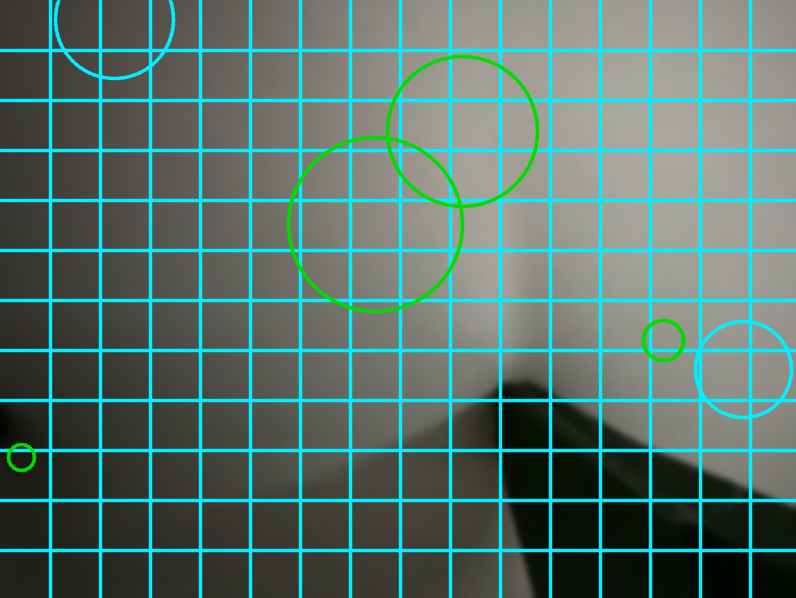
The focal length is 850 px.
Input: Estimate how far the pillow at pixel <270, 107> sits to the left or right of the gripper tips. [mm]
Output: right: 5
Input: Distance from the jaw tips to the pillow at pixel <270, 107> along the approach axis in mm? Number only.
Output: 22
